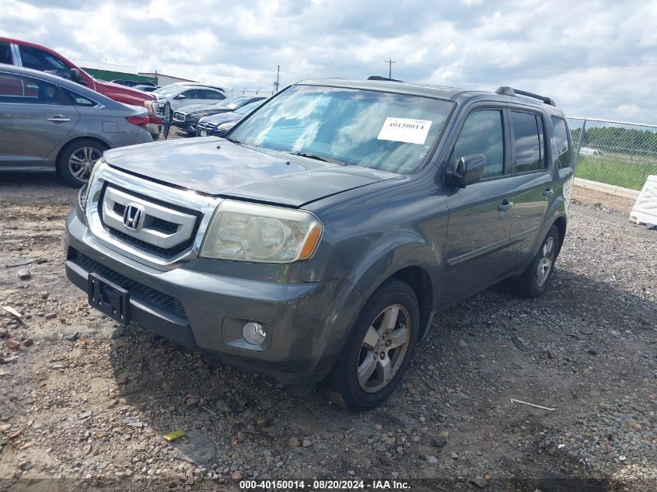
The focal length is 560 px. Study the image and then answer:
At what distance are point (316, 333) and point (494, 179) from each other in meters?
2.22

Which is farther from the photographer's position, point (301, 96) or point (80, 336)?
point (301, 96)

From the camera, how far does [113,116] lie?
25.3 feet

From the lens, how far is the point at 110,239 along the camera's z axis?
301cm

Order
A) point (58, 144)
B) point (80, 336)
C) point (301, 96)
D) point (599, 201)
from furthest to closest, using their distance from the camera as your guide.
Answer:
point (599, 201), point (58, 144), point (301, 96), point (80, 336)

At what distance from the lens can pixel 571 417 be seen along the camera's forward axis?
3.54m

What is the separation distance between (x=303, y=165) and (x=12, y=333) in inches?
84.5

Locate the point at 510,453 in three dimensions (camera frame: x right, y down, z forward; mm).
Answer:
(1012, 1155, 3100)

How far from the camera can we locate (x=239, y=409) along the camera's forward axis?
10.2 ft

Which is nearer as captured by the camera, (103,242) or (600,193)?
(103,242)

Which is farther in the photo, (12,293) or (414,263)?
(12,293)

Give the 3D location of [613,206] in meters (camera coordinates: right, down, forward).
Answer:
(6.28, -0.87, 12.26)

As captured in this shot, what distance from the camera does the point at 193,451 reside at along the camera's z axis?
8.95 feet

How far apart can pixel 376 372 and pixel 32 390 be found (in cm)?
190

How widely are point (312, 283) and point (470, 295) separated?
1.95m

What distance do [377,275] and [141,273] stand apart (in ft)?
3.89

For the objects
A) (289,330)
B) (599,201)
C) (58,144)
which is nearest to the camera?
(289,330)

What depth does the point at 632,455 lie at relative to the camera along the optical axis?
3.22 m

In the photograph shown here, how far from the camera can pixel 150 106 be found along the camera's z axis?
9.83 meters

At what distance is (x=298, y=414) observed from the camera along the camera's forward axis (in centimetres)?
314

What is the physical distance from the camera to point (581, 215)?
34.9ft

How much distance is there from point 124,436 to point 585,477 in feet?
7.92

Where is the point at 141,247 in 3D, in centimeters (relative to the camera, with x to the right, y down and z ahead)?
(-97, 1, 288)
